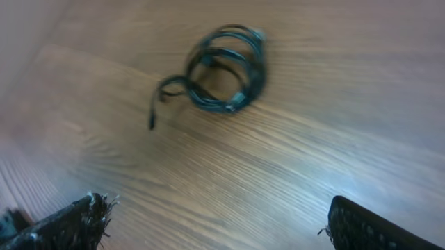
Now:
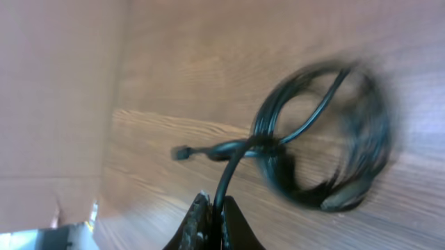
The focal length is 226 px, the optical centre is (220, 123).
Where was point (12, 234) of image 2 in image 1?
out of view
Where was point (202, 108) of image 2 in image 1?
[127, 56]
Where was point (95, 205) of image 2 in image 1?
out of view
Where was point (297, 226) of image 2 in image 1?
[158, 141]
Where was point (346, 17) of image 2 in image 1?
[236, 18]
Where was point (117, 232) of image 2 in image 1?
out of view
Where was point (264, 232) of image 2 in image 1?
[135, 146]
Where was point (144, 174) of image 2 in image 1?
[53, 102]
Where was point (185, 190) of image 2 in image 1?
[87, 116]
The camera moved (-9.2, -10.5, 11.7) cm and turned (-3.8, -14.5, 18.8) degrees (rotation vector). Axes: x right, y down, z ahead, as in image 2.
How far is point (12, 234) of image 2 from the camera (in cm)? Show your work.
Same point in image 1: out of view, so can't triangulate
Depth by eye ≈ 62.0 cm
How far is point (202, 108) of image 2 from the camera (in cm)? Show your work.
Same point in image 1: (127, 56)
Lens distortion: small
Corrected for the turn = (127, 56) rotated by (3.8, 14.5, -18.8) degrees = (169, 68)
Disparity in y = 68 - 108 = -40 px
Pixels from centre = 68 - 123 = -55 px
Depth = (focal length · move down - pixels from centre · move ahead) / disparity = (226 · (-10.5) - (-55) · 11.7) / (-40) = (-2373 - (-643.5)) / (-40) = -1729.5 / (-40) = 43.2 cm
